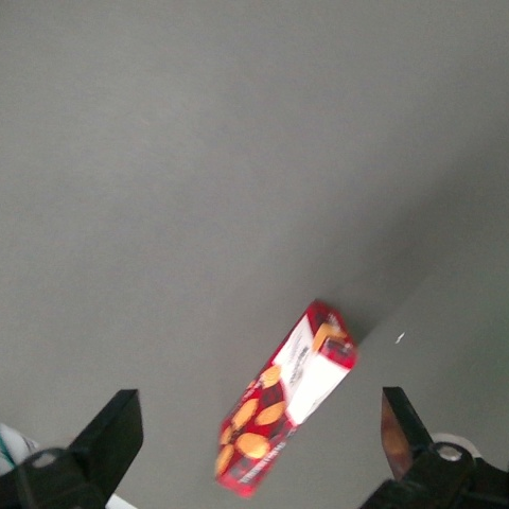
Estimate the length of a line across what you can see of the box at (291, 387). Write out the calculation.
Physical span ~ 23.3 cm
Endpoints: (220, 483), (343, 319)
Span in the image = sqrt((343 - 220)**2 + (483 - 319)**2) = 205 px
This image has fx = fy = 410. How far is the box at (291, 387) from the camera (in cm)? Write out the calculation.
Depth = focal length * physical span / span in the image = 410 * 23.3 / 205 = 46.6 cm
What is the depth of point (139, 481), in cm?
56.0
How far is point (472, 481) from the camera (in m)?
0.096
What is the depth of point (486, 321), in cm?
52.5
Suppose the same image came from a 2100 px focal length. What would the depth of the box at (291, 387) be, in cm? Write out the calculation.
Depth = focal length * physical span / span in the image = 2100 * 23.3 / 205 = 238.7 cm
